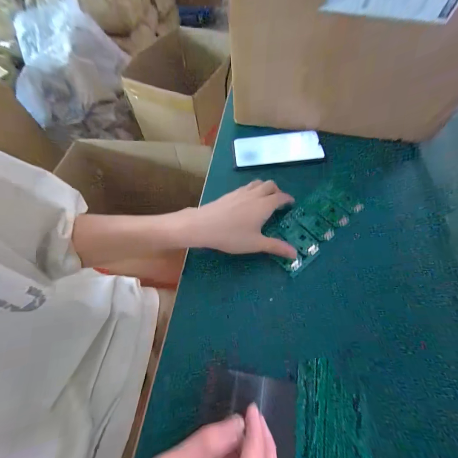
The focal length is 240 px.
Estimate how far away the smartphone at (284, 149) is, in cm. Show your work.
Opposite edges: (234, 155), (322, 145)
Actual size across the view ≈ 15.6 cm
Apparent size = √((322 − 234)² + (155 − 145)²) = 89 px
Depth = focal length × actual size ÷ apparent size = 240 × 15.6 ÷ 89 = 42.1 cm
